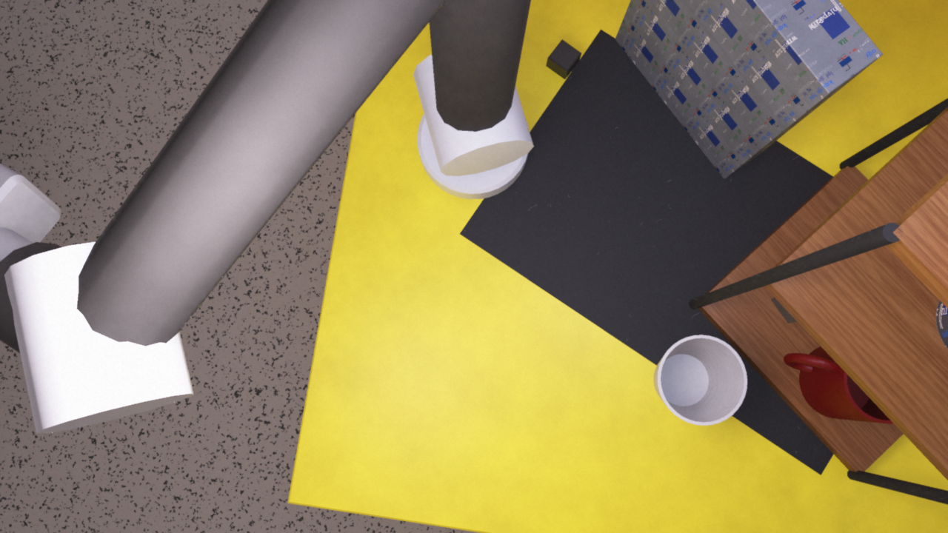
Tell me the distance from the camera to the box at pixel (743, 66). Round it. 73 cm
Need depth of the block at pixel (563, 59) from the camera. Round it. 91 cm
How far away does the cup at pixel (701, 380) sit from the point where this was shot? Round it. 89 cm
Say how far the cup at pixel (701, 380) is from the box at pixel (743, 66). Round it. 34 cm
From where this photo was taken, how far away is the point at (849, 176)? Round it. 90 cm
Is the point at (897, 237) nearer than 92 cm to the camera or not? yep
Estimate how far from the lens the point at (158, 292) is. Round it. 48 cm
